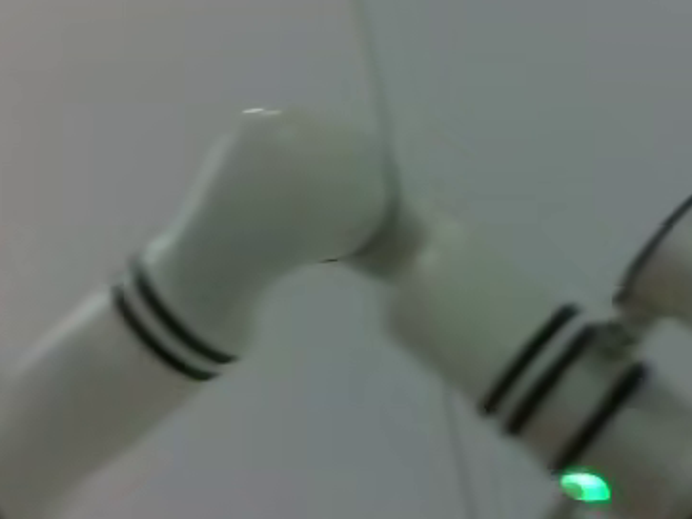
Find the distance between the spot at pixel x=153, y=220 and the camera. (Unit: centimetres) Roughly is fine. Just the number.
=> 91
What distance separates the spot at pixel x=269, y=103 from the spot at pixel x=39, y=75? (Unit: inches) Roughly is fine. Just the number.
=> 7
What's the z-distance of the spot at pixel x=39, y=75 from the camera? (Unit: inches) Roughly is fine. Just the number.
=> 36
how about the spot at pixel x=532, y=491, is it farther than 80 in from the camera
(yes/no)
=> No
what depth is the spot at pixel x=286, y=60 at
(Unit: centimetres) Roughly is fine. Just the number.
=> 93
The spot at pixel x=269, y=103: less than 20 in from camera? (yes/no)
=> No
